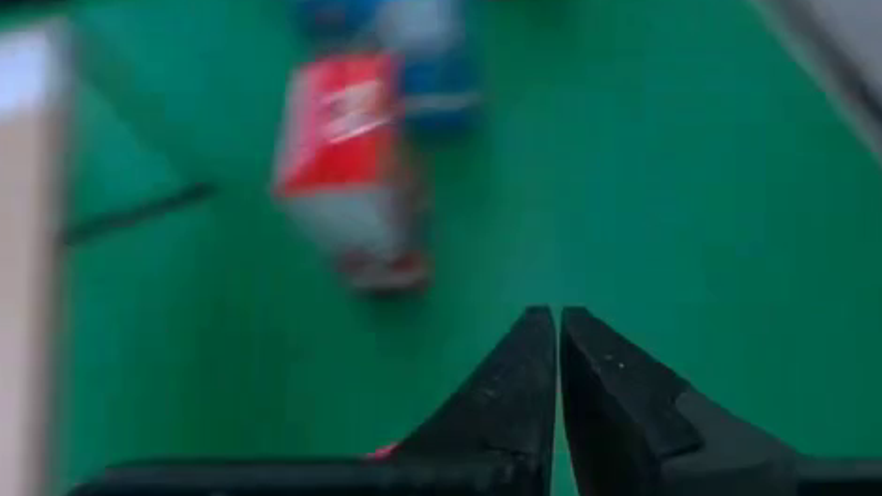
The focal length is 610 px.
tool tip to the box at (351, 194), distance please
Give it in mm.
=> 166 millimeters
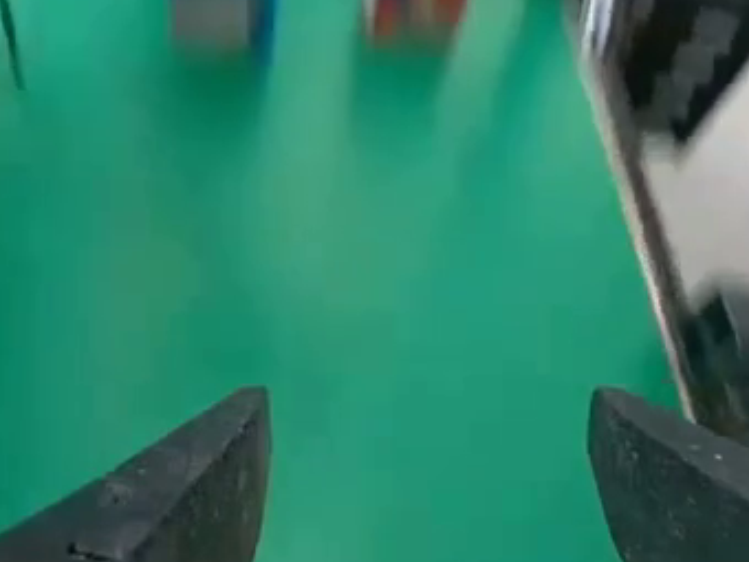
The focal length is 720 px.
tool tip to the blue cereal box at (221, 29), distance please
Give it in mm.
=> 445 millimeters
